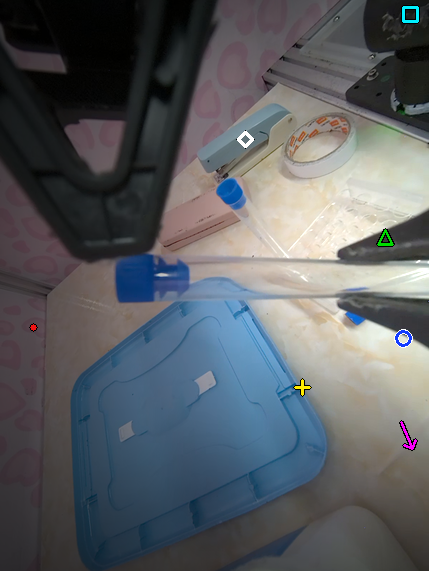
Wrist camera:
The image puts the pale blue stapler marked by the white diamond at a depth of 0.37 metres.
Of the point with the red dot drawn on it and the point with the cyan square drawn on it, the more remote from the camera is the point with the red dot drawn on it.
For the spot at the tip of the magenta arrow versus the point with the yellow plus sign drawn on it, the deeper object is the point with the yellow plus sign drawn on it.
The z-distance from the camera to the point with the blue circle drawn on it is 0.22 metres.
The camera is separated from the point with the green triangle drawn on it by 0.07 metres.
